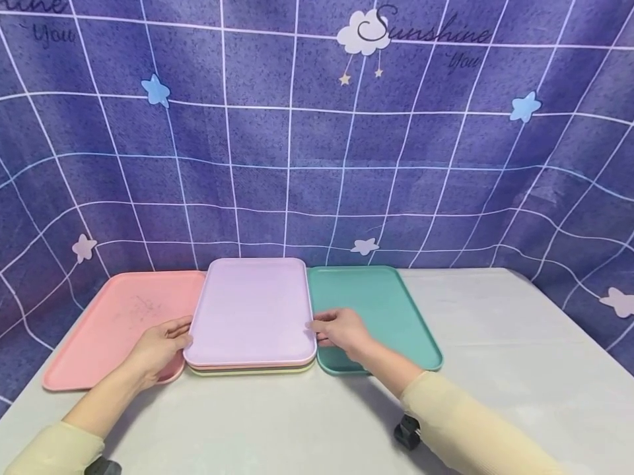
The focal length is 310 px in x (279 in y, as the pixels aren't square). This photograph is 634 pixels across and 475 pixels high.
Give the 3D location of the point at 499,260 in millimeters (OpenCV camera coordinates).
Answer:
(456, 63, 823)

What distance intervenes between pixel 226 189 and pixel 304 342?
13.60 inches

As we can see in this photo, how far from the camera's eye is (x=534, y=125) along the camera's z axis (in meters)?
0.600

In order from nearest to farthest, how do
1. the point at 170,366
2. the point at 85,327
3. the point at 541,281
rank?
the point at 170,366 < the point at 85,327 < the point at 541,281

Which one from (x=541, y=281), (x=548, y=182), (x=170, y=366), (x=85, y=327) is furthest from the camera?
(x=541, y=281)

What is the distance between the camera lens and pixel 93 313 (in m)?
0.617

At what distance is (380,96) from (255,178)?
26.2 cm

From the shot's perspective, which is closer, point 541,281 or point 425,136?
point 425,136

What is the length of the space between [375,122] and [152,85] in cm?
36.8

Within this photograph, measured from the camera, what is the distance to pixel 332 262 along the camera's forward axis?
762 mm

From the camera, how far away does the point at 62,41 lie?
0.440 metres

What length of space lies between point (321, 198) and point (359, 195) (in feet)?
0.254

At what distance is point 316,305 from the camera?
0.650m

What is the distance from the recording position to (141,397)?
47.3 cm

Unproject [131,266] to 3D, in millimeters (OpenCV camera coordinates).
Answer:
(-447, 77, 731)

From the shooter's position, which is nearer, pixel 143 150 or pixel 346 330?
pixel 346 330

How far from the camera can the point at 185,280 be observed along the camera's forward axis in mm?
723

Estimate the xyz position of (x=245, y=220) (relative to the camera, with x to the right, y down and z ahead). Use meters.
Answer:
(-0.153, -0.040, 0.657)

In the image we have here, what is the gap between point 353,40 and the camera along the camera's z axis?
45.5 cm

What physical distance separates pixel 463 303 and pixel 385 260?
0.192 m

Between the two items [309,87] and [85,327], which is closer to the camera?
[309,87]

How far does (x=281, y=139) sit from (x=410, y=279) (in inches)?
18.07

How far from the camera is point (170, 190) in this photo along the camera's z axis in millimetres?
603
